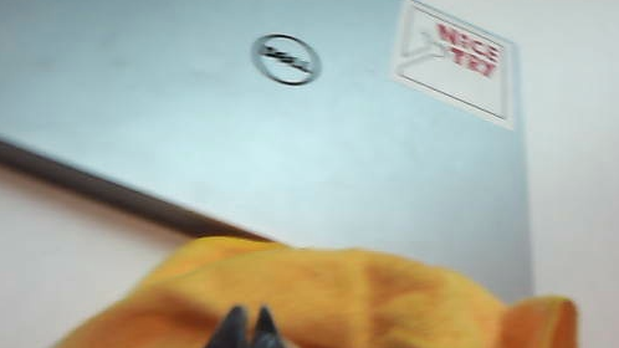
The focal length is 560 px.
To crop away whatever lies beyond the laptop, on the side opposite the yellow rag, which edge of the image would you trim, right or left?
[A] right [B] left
[B]
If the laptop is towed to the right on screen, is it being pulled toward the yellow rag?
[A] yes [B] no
[A]
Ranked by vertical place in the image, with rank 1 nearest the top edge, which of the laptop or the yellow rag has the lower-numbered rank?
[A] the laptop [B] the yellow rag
[A]
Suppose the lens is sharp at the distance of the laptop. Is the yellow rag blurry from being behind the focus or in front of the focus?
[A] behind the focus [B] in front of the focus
[B]
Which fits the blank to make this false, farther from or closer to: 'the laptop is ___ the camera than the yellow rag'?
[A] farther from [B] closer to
[B]
